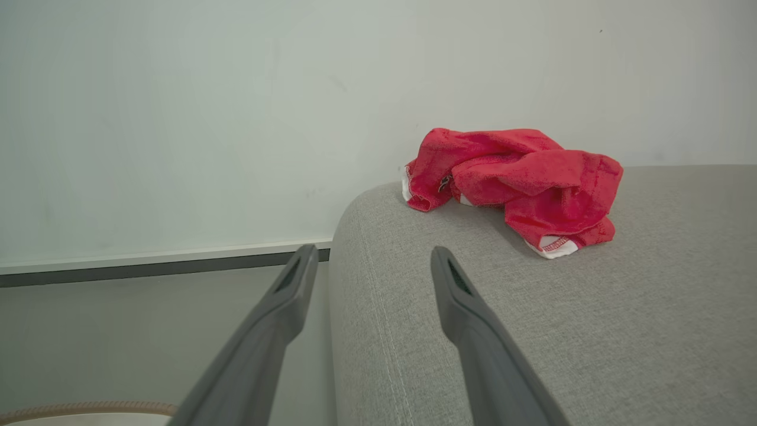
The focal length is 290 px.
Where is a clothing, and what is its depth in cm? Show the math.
Position in the image: (505, 169)
Edges: (420, 148), (608, 218)
Span in pixels = sqrt((608 - 420)^2 + (218 - 148)^2) = 201 px
Actual span ≈ 18.1 cm
Distance = focal length * actual span / span in pixels = 290 * 18.1 / 201 = 26.1 cm
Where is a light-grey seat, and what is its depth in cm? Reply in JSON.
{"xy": [627, 315], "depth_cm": 19.7}
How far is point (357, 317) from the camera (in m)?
0.265
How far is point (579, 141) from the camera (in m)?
0.702
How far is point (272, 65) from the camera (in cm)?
51.1
